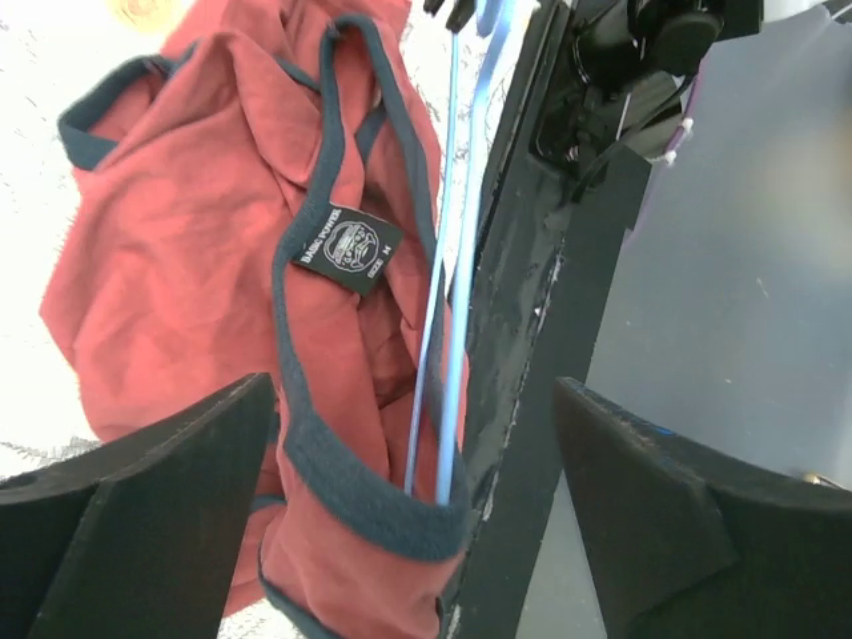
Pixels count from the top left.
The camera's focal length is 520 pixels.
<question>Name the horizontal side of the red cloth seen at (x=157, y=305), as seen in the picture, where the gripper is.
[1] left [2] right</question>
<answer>[2] right</answer>
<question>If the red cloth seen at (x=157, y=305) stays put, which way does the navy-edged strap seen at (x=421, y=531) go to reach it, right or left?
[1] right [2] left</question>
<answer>[2] left</answer>
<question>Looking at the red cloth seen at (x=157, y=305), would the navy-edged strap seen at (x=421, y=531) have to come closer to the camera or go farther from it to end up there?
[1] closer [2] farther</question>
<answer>[2] farther</answer>
